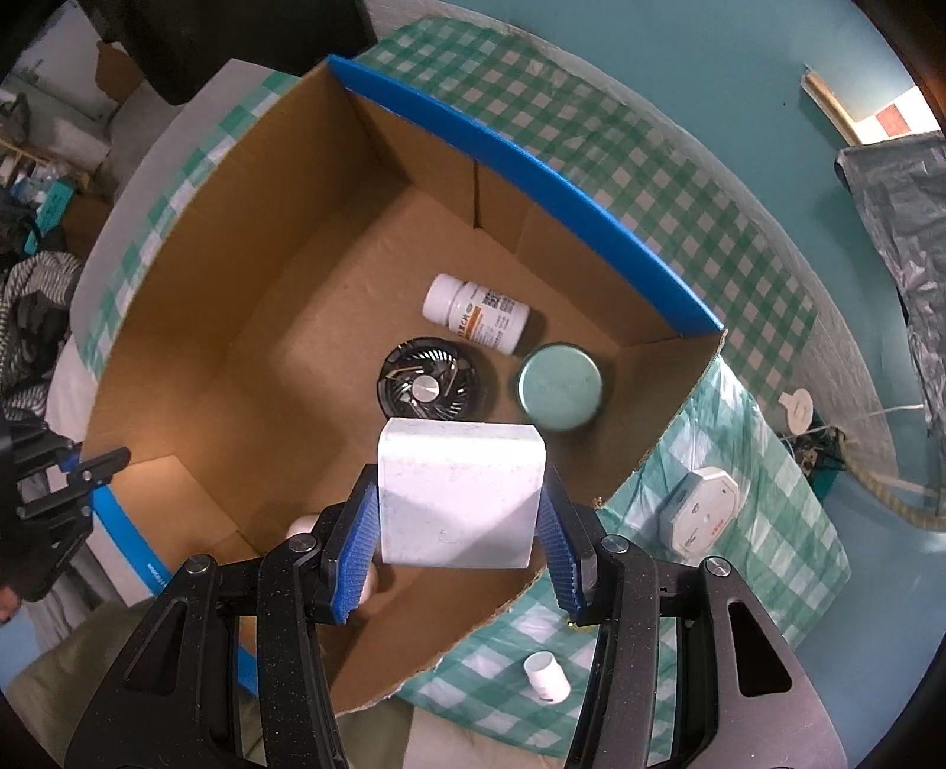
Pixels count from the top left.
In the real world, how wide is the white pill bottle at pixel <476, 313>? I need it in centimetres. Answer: Probably around 3.1 centimetres.
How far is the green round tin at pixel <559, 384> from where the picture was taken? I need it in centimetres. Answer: I'd estimate 16.4 centimetres.
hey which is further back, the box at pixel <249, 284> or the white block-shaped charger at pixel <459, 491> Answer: My answer is the box.
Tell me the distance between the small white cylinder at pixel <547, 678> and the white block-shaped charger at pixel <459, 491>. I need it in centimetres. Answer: roughly 23.1 centimetres
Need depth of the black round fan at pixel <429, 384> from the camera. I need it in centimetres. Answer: The depth is 20.4 centimetres.
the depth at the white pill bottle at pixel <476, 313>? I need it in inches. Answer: That's 7.8 inches.
